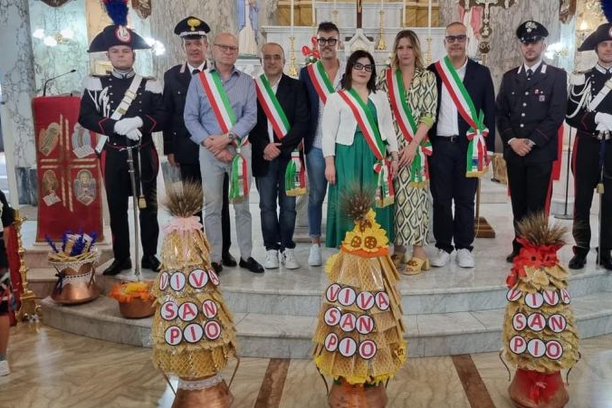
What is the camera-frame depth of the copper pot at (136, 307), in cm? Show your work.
Edges: (119, 311), (154, 306)
Actual size across the line of sight ≈ 22.5 cm
Size in the image = sqrt((154 - 119)^2 + (311 - 306)^2) = 35 px
Focal length ≈ 600 px
Distance = focal length * actual size / size in the image = 600 * 22.5 / 35 = 385.7 cm
